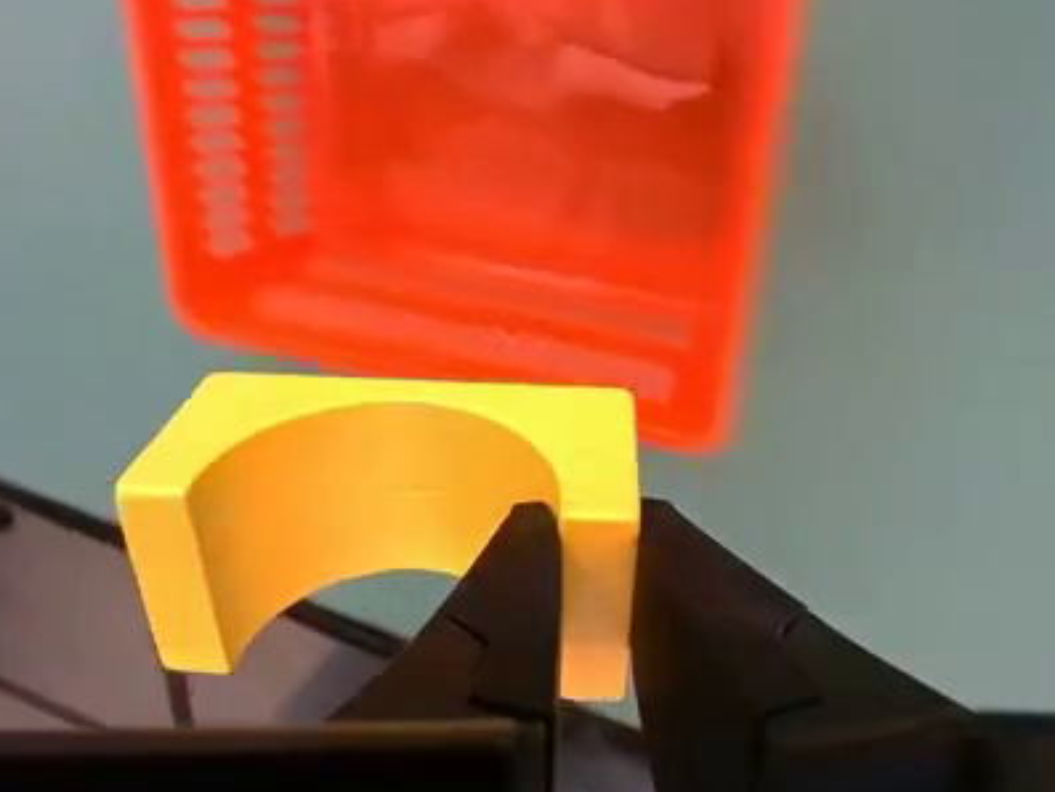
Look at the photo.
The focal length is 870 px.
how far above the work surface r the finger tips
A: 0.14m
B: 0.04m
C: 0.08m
A
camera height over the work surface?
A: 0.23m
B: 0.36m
A
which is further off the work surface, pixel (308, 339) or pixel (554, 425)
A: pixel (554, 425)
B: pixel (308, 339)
A
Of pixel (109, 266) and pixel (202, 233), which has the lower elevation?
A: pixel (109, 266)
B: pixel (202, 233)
A
